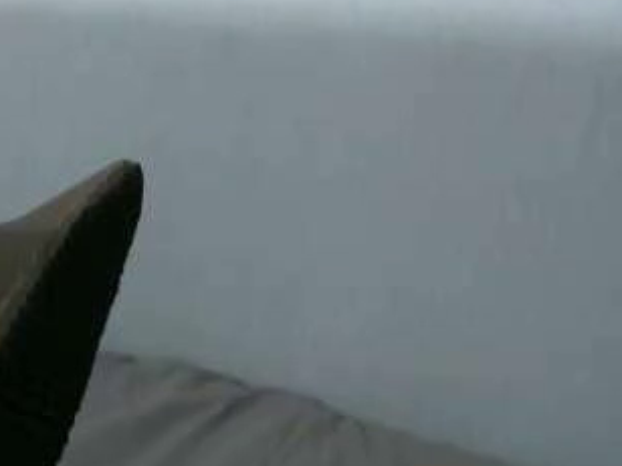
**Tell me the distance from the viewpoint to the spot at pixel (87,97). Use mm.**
Around 612 mm.

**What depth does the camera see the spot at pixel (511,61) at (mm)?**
About 478 mm from the camera.

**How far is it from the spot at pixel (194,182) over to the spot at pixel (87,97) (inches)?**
4.7 in or so.

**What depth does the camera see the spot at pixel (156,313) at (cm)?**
68.8 cm from the camera.

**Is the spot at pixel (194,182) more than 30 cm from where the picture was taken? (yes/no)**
yes

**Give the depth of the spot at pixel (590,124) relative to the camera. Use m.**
0.468 m from the camera.

